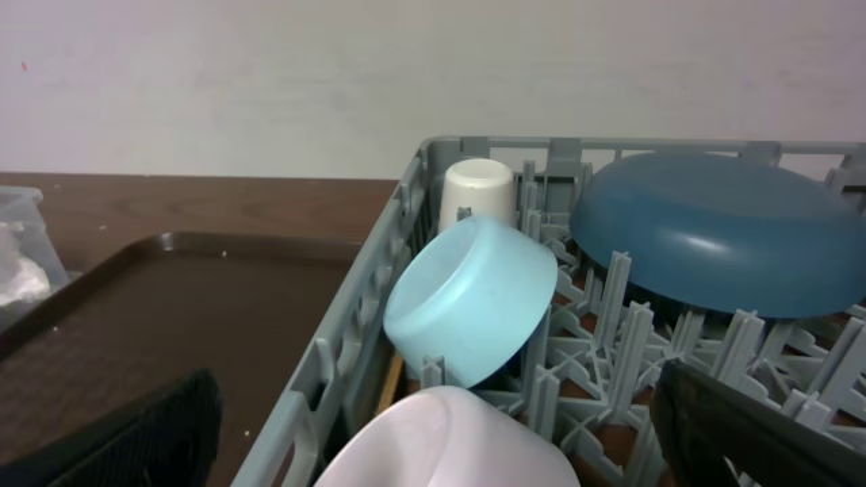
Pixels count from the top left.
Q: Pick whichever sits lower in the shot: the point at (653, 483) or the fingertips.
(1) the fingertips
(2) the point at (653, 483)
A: 2
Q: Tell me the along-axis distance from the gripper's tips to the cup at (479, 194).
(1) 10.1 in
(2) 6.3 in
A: 1
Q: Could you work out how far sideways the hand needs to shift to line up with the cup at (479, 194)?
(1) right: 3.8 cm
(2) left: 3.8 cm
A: 1
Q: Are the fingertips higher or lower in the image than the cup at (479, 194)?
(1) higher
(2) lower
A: 2
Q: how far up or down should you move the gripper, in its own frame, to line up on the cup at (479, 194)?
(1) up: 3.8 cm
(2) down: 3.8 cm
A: 2
